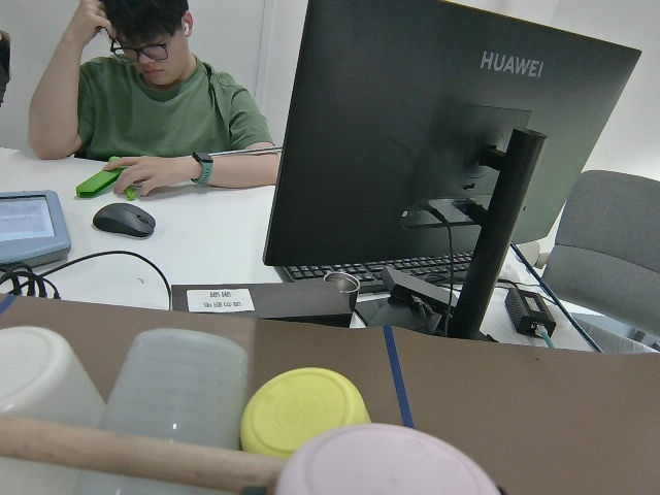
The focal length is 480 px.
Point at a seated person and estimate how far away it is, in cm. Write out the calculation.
Pixel: (155, 103)
Opposite edges: (32, 97), (252, 97)
Apparent span = 252 − 32 = 220 px
Actual span ≈ 50.5 cm
Distance = focal length × actual span ÷ apparent span = 480 × 50.5 ÷ 220 = 110.2 cm
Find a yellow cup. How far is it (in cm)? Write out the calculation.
Pixel: (303, 409)
Opposite edges: (241, 432), (355, 385)
Apparent span = √((355 − 241)² + (432 − 385)²) = 123 px
Actual span ≈ 5.6 cm
Distance = focal length × actual span ÷ apparent span = 480 × 5.6 ÷ 123 = 21.9 cm
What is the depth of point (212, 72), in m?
1.278
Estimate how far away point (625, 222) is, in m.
1.425
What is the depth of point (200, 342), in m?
0.229
